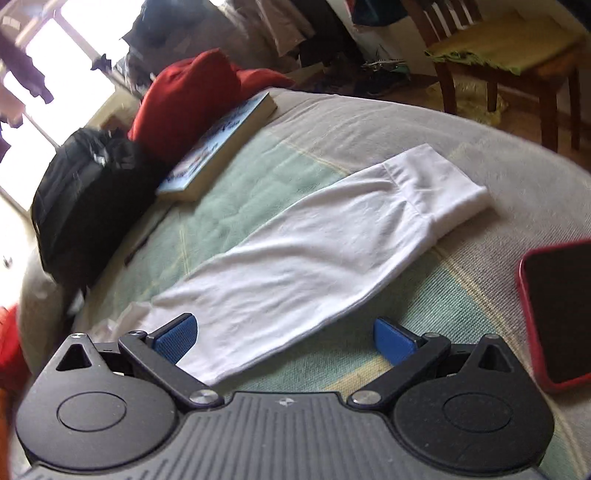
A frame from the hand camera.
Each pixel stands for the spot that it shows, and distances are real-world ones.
Measure how far the spot at pixel (256, 321) and the spot at pixel (218, 329) are from each other.
about 3.7cm
Measure how far the spot at pixel (260, 20) and the spot at pixel (201, 149) are from each other.
about 139.3cm
Measure how far the spot at pixel (203, 285) and the spot at pixel (169, 448) are from each other.
about 21.3cm
